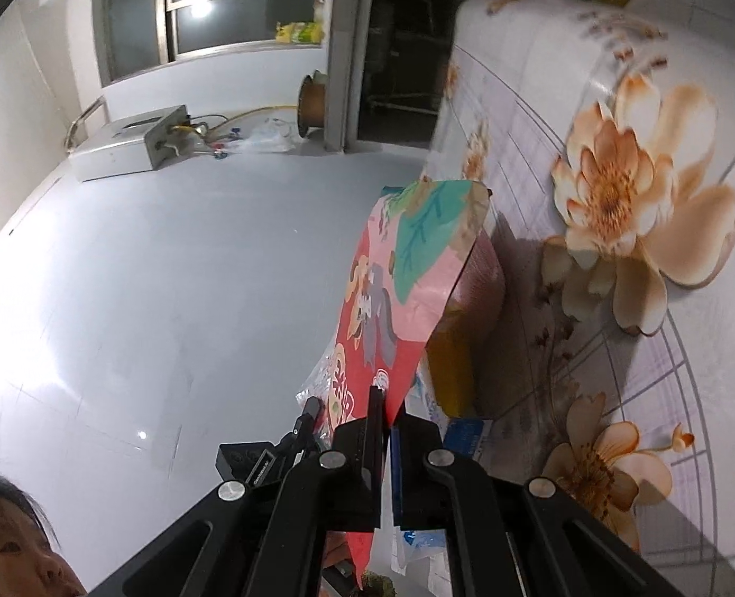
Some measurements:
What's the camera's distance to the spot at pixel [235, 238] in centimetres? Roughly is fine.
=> ~82 cm
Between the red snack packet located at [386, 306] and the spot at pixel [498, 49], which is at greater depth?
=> The spot at pixel [498, 49]
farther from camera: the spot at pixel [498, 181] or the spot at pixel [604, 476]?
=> The spot at pixel [498, 181]
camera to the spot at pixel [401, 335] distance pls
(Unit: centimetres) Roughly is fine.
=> ~11 cm
